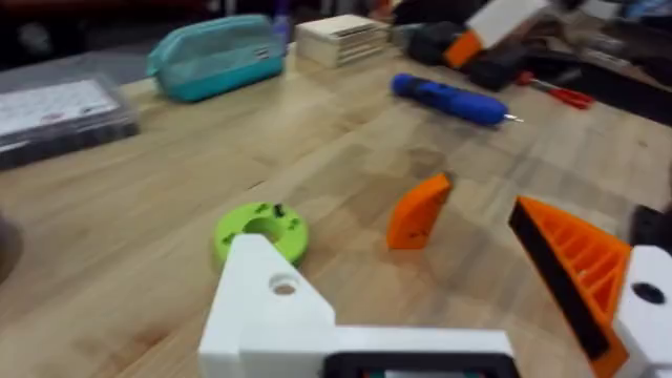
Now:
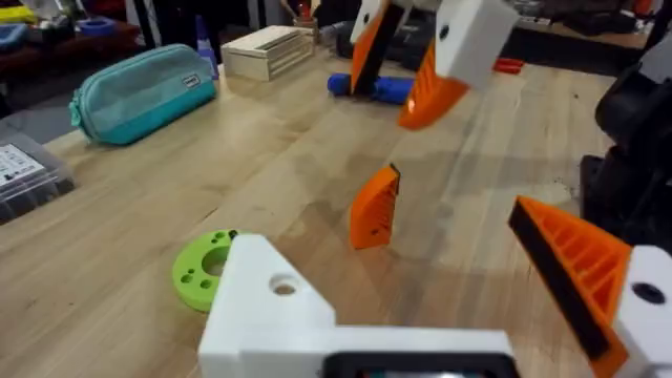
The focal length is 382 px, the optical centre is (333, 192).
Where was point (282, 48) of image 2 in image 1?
[355, 39]
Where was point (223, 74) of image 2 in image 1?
[292, 52]
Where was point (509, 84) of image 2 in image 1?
[575, 119]
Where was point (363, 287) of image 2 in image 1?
[392, 286]
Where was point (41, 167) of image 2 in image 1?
[114, 107]
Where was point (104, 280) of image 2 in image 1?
[153, 224]
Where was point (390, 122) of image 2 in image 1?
[446, 132]
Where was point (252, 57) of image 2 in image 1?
[324, 41]
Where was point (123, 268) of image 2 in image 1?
[171, 216]
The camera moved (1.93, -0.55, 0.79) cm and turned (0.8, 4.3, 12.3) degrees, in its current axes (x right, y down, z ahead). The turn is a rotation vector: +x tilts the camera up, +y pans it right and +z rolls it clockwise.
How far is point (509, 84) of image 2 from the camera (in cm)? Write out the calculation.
Match in image 1: (575, 119)
Lens distortion: small
With the camera's turn undone = (575, 119) rotated by (-0.8, -4.3, -12.3) degrees = (517, 83)
Shift in x = 517 - 509 = 8 px, too small to triangulate
Depth ≈ 76.3 cm
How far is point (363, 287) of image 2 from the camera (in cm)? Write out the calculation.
Match in image 1: (392, 286)
Lens distortion: small
With the camera's turn undone = (392, 286) rotated by (-0.8, -4.3, -12.3) degrees = (382, 279)
Shift in x = 382 - 363 = 19 px
Pixels from centre = 382 - 333 = 49 px
Depth = (focal length × move right - pixels from centre × move ahead) / shift = (382 × 1.93 - 49 × 0.79) / 19 = (737.26 - 38.71) / 19 = 698.55 / 19 = 36.8 cm
